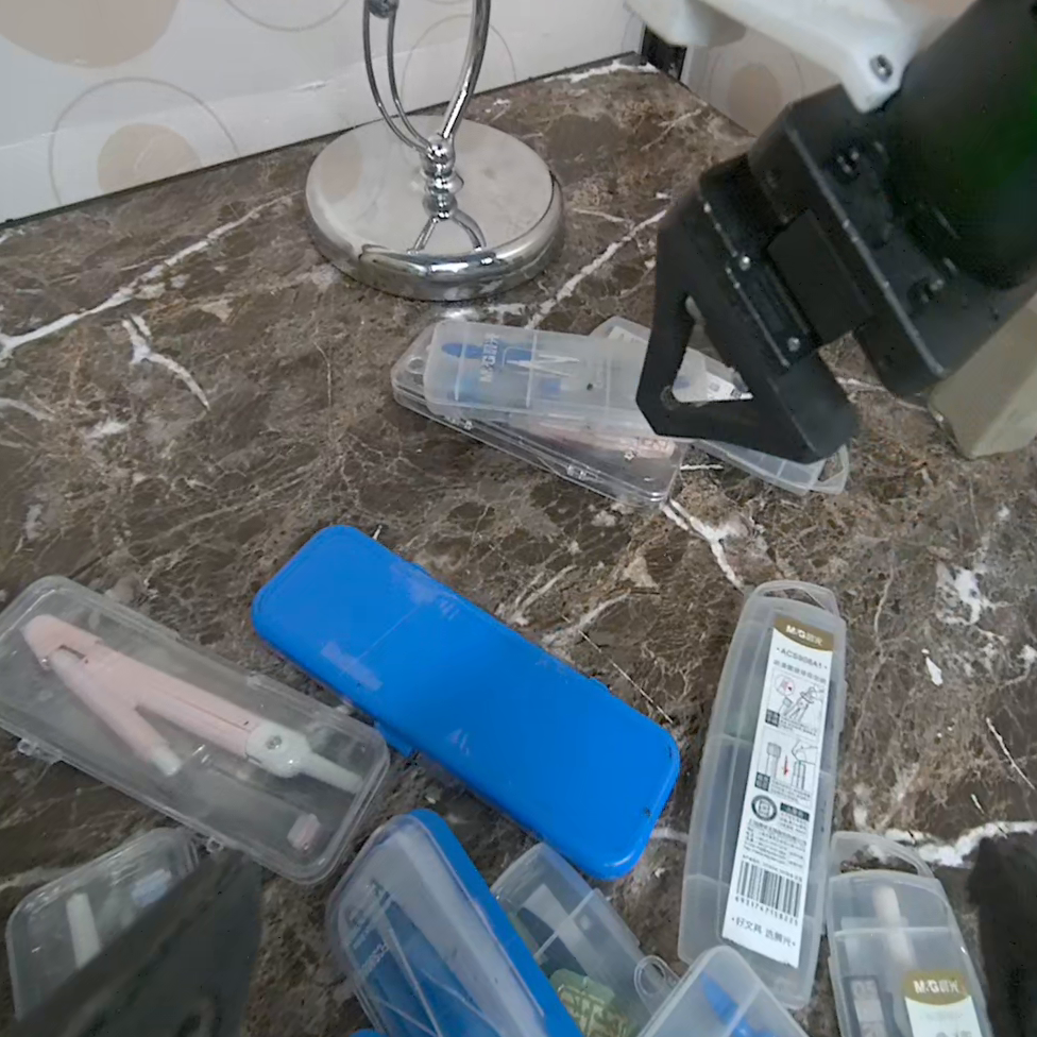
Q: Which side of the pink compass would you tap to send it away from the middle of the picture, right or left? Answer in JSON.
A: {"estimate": "right"}
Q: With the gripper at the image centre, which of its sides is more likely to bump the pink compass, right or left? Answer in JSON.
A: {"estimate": "left"}
